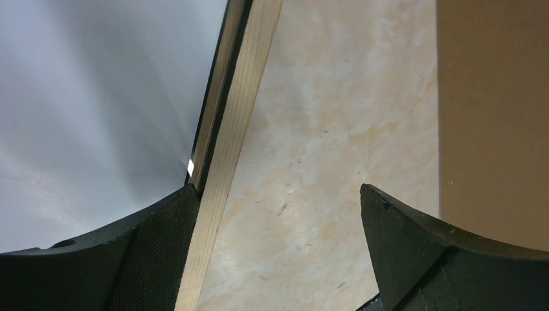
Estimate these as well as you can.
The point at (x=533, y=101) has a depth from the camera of 18.3 centimeters.
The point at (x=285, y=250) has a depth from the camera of 23.4 centimeters.
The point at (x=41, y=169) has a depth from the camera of 12.5 centimeters.
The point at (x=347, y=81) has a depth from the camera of 18.8 centimeters.
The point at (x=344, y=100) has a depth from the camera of 19.4 centimeters.
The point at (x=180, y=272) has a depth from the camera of 12.2 centimeters.
